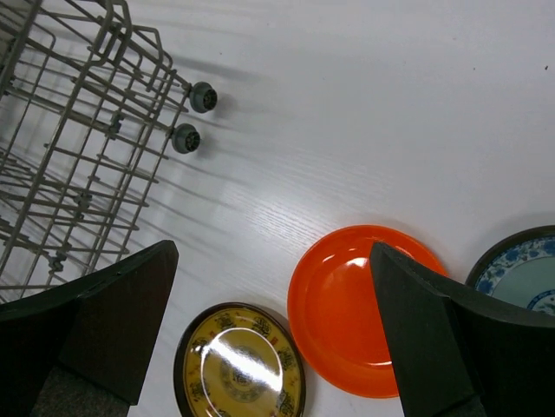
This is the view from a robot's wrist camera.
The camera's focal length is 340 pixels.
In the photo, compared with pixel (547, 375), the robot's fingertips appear higher.
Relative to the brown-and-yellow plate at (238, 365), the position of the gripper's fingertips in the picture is higher.
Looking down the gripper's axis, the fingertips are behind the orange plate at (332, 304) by 5.9 cm.
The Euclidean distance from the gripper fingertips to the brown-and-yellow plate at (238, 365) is 25.9 cm.
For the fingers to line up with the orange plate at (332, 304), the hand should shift 5.1 cm right.
